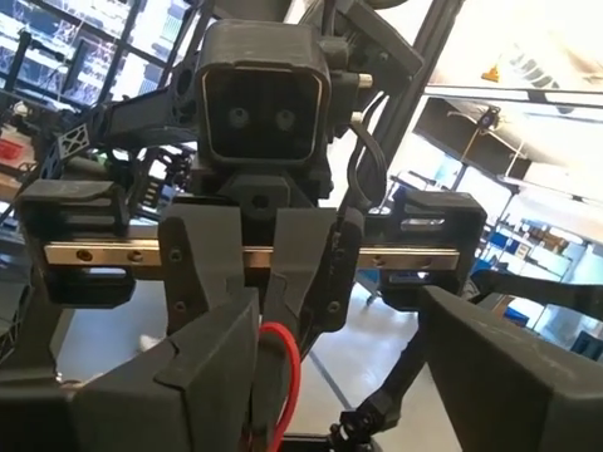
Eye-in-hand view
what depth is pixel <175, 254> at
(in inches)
5.9 inches.
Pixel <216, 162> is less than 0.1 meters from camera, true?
No.
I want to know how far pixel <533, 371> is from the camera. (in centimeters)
6.2 centimeters.
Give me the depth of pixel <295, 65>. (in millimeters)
147 millimeters.
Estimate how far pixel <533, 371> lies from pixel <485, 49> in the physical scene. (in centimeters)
377.8 centimeters.
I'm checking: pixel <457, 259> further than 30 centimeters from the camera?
No.
